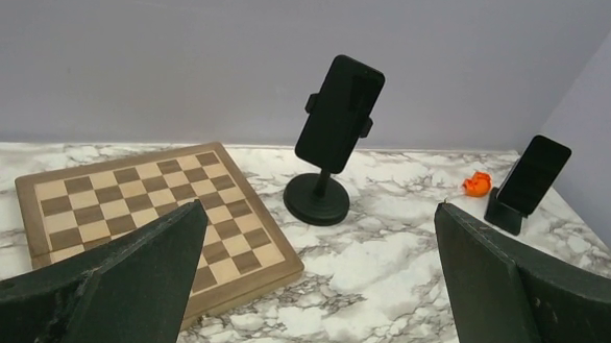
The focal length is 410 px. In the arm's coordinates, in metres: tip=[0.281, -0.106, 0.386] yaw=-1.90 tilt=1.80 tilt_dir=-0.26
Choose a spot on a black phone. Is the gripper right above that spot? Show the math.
Black phone: pixel (339, 109)
Spot straight below the gripper: below the picture
Offset right in the picture ≈ 0.050 m
Offset up in the picture ≈ 0.350 m
Picture right, in the arm's axes = (cos(yaw), sin(yaw)) = (cos(-1.90), sin(-1.90)) = (-0.323, -0.946)
Picture up, in the arm's axes = (-sin(yaw), cos(yaw)) = (0.946, -0.323)
Move = offset right × picture right + offset up × picture up = 0.050 × (-0.323, -0.946) + 0.350 × (0.946, -0.323) = (0.315, -0.160) m
Target = tip + move = (0.281, -0.106) + (0.315, -0.160) = (0.596, -0.266) m
Distance to move = √(0.315² + (-0.160)²) = 0.353 m
Lined up (within 0.02 m)? 0.353 ≥ 0.02, so no
